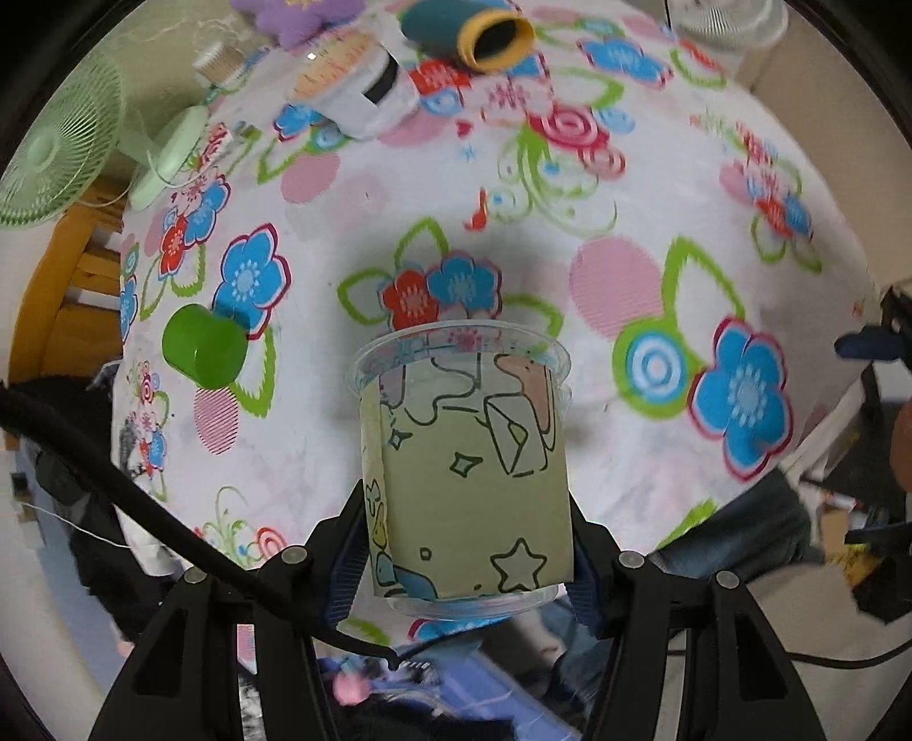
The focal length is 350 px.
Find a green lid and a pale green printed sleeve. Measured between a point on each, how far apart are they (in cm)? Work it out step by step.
Green lid: pixel (203, 348), depth ~ 17.8 cm
Pale green printed sleeve: pixel (465, 479), depth ~ 7.6 cm
Gap in the image plane ~ 17.1 cm
Depth gap = 17.8 - 7.6 = 10.2 cm
Straight-line distance = sqrt(gap in the image plane**2 + depth gap**2) = sqrt(17.1**2 + 10.2**2) = 19.9 cm
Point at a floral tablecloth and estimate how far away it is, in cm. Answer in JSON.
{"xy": [570, 171], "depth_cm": 17.8}
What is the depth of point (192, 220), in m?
0.242
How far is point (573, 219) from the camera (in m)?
0.179
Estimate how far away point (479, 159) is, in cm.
18.9
